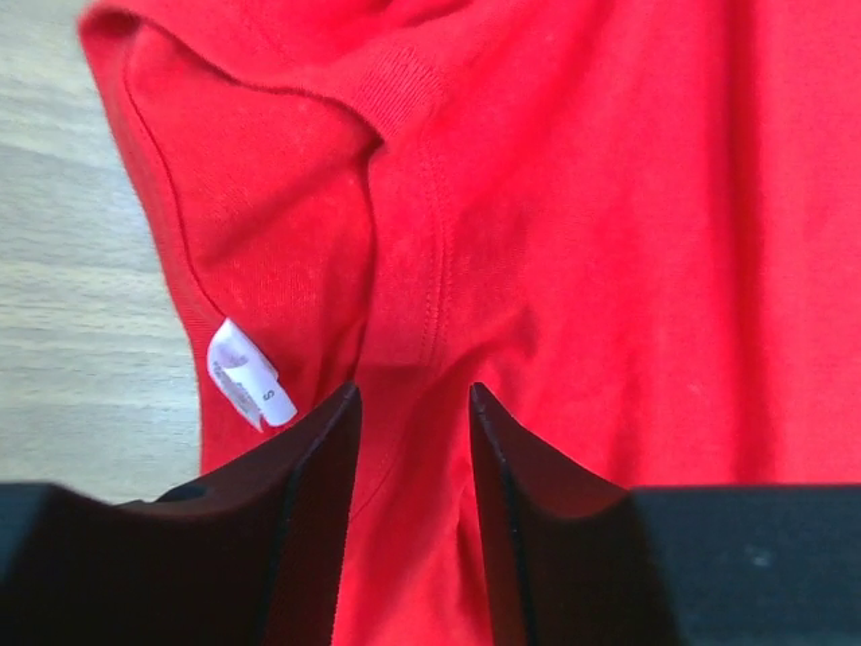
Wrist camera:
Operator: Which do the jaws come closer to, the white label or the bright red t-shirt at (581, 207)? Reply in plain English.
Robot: That's the white label.
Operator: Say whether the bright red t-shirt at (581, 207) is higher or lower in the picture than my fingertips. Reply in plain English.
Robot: The bright red t-shirt at (581, 207) is higher in the picture.
